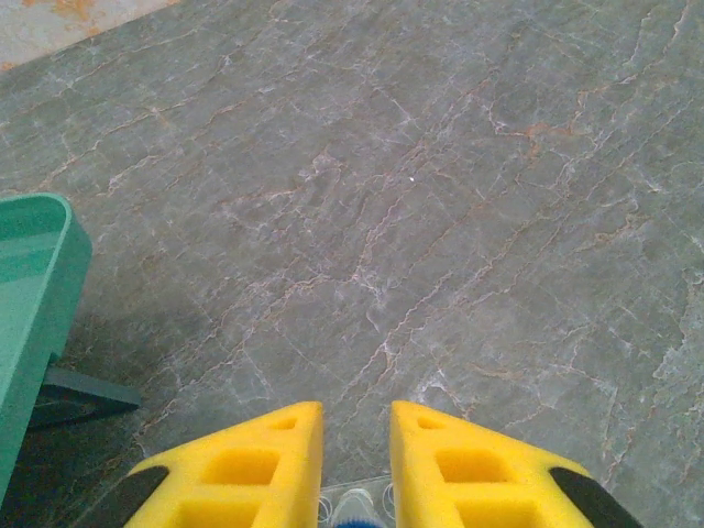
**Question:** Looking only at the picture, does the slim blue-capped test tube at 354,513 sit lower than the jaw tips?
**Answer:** yes

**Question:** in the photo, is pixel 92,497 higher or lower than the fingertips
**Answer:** lower

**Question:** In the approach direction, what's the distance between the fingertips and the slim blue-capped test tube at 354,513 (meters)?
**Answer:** approx. 0.050 meters

